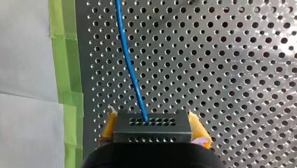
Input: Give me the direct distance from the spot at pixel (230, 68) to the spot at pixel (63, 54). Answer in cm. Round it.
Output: ~28 cm
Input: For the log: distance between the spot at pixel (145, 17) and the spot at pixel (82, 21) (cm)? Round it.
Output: ~11 cm
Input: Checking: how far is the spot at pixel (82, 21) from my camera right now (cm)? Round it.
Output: ~35 cm
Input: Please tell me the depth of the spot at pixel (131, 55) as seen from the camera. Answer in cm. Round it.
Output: ~34 cm
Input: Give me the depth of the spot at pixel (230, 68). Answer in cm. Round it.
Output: ~32 cm
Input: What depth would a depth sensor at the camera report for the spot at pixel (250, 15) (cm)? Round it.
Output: ~29 cm
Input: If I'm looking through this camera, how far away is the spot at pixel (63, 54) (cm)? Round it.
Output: ~37 cm
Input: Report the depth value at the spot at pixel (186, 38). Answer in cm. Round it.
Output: ~32 cm
